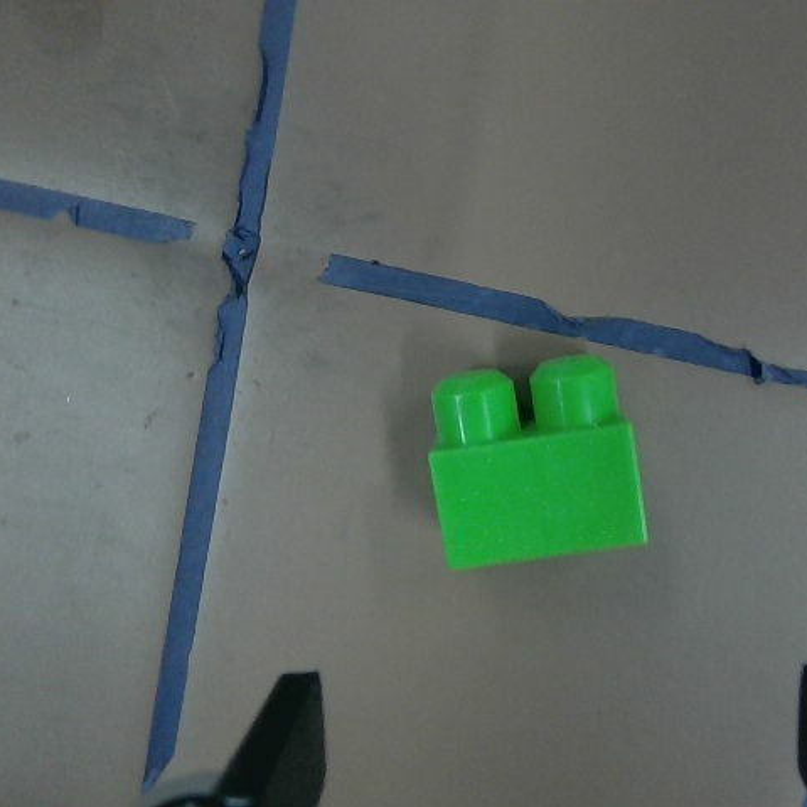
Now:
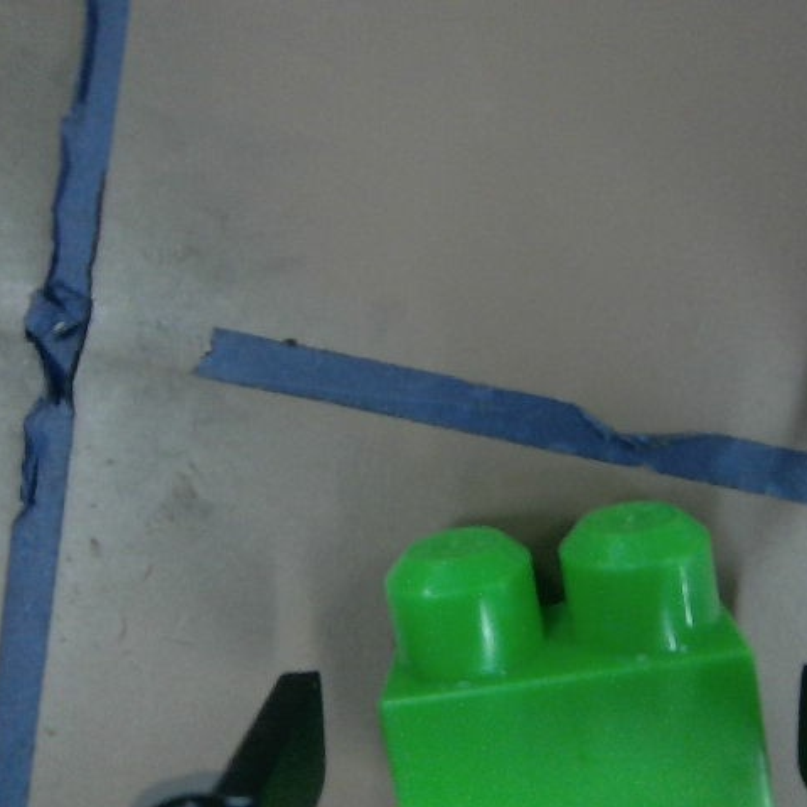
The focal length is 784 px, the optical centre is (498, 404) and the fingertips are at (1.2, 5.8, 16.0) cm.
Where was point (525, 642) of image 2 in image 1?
[508, 425]
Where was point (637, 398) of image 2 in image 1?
[577, 296]
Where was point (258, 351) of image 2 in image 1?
[356, 267]
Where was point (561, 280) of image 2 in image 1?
[533, 226]
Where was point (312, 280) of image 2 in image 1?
[388, 226]
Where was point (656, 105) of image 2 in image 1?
[587, 125]
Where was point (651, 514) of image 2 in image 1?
[582, 359]
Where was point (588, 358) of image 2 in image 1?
[549, 272]
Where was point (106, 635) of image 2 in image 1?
[262, 440]
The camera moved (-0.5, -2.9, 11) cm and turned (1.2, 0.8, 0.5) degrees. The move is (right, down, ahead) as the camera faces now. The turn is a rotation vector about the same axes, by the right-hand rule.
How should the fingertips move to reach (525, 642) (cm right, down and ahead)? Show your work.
In image 1: (508, 425)
Lens distortion: small
With the camera's turn undone = (508, 425) rotated by (-1.2, -0.8, -0.5) degrees = (497, 441)
Disparity in y = 441 - 642 = -201 px
Pixels from centre = 441 - 404 = 37 px
Depth = (focal length * move down - pixels from centre * move ahead) / disparity = (784 * (-2.9) - 37 * 11) / (-201) = (-2273.6 - 407) / (-201) = -2680.6 / (-201) = 13.3 cm
Right of the camera = (x - centre x) * depth / focal length = (525 - 498) * 13.3 / 784 = 0.5 cm
Down from the camera = (y - centre y) * depth / focal length = (642 - 404) * 13.3 / 784 = 4.0 cm
From the fingertips = (right, down, depth) - fingertips = (0.5, 4.0, 13.3) - (1.2, 5.8, 16.0) = (-0.7, -1.8, -2.7) cm
Would closing now pinch that exact spot? no
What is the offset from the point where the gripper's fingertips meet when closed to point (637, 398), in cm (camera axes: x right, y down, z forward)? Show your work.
In image 1: (577, 296)
Lens distortion: small
With the camera's turn undone = (577, 296) rotated by (-1.2, -0.8, -0.5) degrees = (565, 312)
Disparity in y = 312 - 398 = -86 px
Pixels from centre = 312 - 404 = -92 px
Depth = (focal length * move down - pixels from centre * move ahead) / disparity = (784 * (-2.9) - (-92) * 11) / (-86) = (-2273.6 - (-1012)) / (-86) = -1261.6 / (-86) = 14.7 cm
Right of the camera = (x - centre x) * depth / focal length = (637 - 498) * 14.7 / 784 = 2.6 cm
Down from the camera = (y - centre y) * depth / focal length = (398 - 404) * 14.7 / 784 = -0.1 cm
From the fingertips = (right, down, depth) - fingertips = (2.6, -0.1, 14.7) - (1.2, 5.8, 16.0) = (1.4, -5.9, -1.3) cm
Would closing now pinch that exact spot? no
